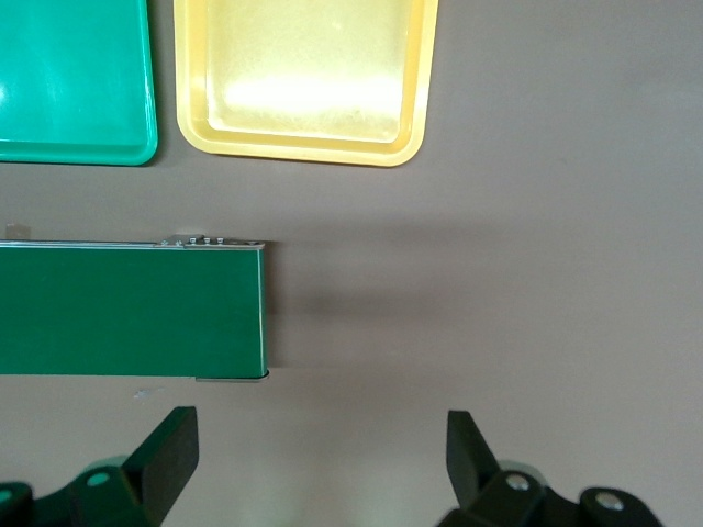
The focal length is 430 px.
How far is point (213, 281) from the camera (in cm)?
45.8
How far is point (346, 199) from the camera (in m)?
0.50
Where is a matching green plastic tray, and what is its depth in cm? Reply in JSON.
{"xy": [77, 82], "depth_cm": 46.5}
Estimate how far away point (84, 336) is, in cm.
47.0
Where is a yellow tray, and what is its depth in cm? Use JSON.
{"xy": [287, 79], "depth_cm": 46.6}
